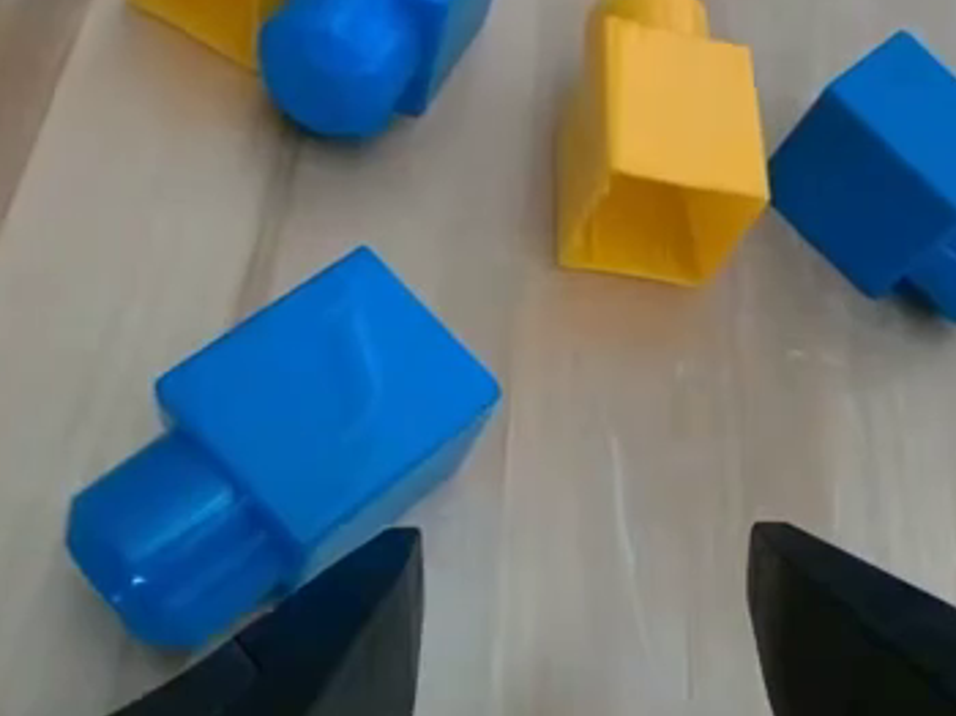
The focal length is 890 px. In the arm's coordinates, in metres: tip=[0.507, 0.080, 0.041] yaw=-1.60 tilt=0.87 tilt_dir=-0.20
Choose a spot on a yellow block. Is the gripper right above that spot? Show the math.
Yellow block: pixel (656, 132)
Going straight down, the gripper lands at: (513, 641)
Error right in the image ~ 0.019 m
Error up in the image ~ 0.083 m
Image right, in the arm's axes = (cos(yaw), sin(yaw)) = (cos(-1.60), sin(-1.60)) = (-0.029, -1.000)
Image up, in the arm's axes = (-sin(yaw), cos(yaw)) = (1.000, -0.029)
Move = error right * image right + error up * image up = 0.019 * (-0.029, -1.000) + 0.083 * (1.000, -0.029) = (0.082, -0.021) m
New position = tip + move = (0.507, 0.080) + (0.082, -0.021) = (0.589, 0.059) m
Length of the move = sqrt(0.082**2 + (-0.021)**2) = 0.085 m
Lined up (within 0.02 m)? 0.085 >= 0.02, so no
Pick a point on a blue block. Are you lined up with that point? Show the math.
Blue block: pixel (288, 455)
Going straight down, the gripper lands at: (513, 641)
Error right in the image ~ -0.037 m
Error up in the image ~ 0.015 m
Image right, in the arm's axes = (cos(yaw), sin(yaw)) = (cos(-1.60), sin(-1.60)) = (-0.029, -1.000)
Image up, in the arm's axes = (-sin(yaw), cos(yaw)) = (1.000, -0.029)
Move = error right * image right + error up * image up = -0.037 * (-0.029, -1.000) + 0.015 * (1.000, -0.029) = (0.016, 0.037) m
New position = tip + move = (0.507, 0.080) + (0.016, 0.037) = (0.523, 0.117) m
Length of the move = sqrt(0.016**2 + 0.037**2) = 0.040 m
Lined up (within 0.02 m)? 0.040 >= 0.02, so no
